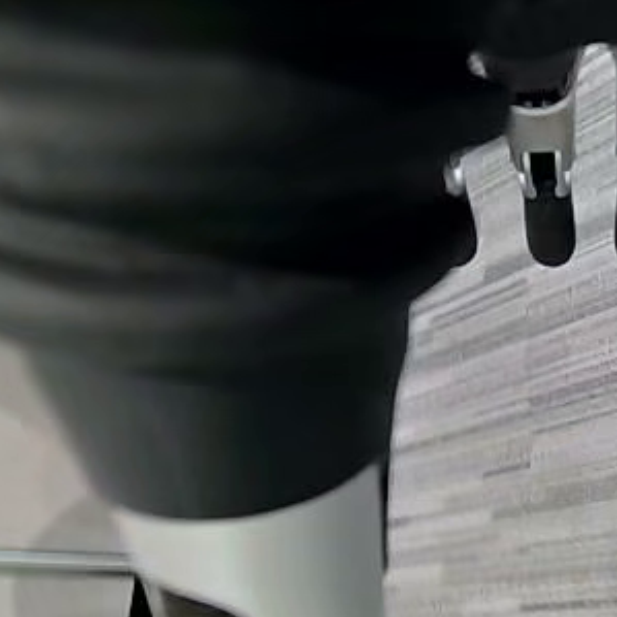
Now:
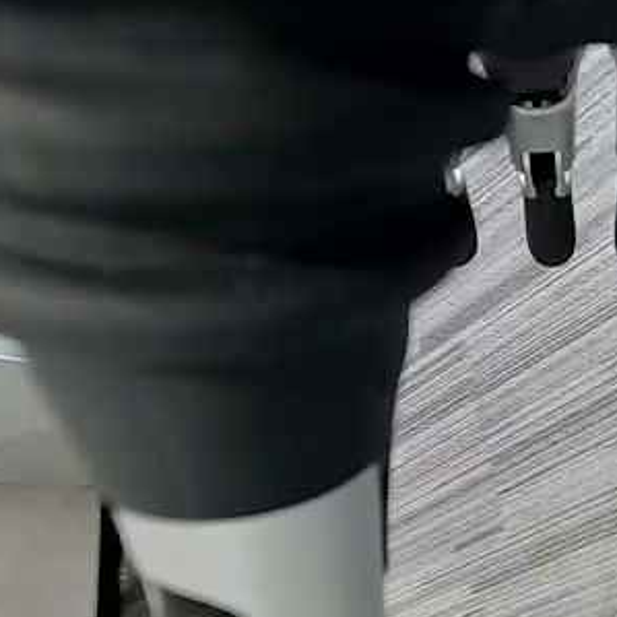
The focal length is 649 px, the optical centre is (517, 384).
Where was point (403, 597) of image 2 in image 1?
[427, 509]
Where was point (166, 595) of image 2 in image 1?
on the gripper
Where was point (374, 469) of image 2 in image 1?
on the gripper
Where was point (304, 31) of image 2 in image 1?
on the gripper
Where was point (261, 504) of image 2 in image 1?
on the gripper
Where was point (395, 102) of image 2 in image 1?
on the gripper
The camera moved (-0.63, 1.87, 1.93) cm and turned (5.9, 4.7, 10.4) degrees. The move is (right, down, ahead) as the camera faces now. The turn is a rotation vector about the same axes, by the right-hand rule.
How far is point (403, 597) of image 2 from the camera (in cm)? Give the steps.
In image 1: (427, 509)
Lens distortion: small
Without the rotation = (427, 509) rotated by (-5.9, -4.7, -10.4) degrees = (400, 602)
Disparity in y = 602 - 597 = 5 px, too small to triangulate
Estimated depth ≈ 84.9 cm
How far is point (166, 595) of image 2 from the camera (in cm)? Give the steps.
In image 1: it moves with the camera, so can't triangulate
Estimated depth ≈ 6.0 cm
